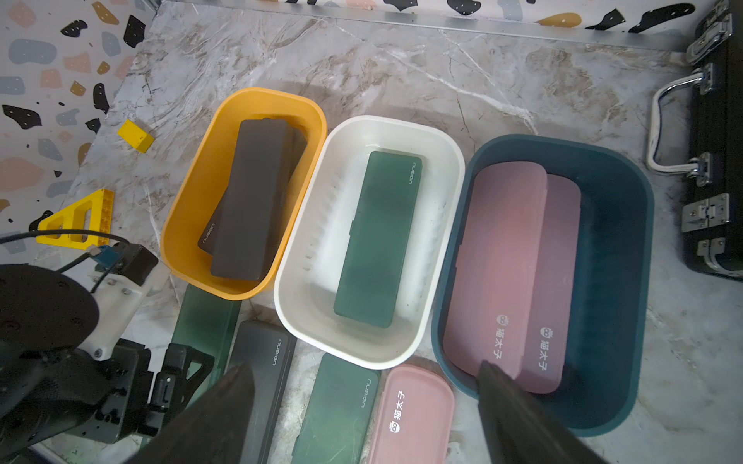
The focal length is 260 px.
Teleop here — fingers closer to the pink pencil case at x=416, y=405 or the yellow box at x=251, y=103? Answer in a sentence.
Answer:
Of the pink pencil case at x=416, y=405 and the yellow box at x=251, y=103, the one closer to the gripper's fingertips is the pink pencil case.
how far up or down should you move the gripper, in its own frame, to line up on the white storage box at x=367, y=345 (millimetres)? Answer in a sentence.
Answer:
The up/down move of the end effector in its own frame that lines it up with the white storage box at x=367, y=345 is 139 mm down.
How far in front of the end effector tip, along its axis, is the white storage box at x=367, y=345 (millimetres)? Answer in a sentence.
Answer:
Along the tool axis, the white storage box at x=367, y=345 sits beyond the tool tip by 136 mm.
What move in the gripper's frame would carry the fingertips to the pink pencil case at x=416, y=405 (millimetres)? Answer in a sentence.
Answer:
The fingertips will meet the pink pencil case at x=416, y=405 after a gripper-frame move of 52 mm right, 189 mm down and 108 mm forward.
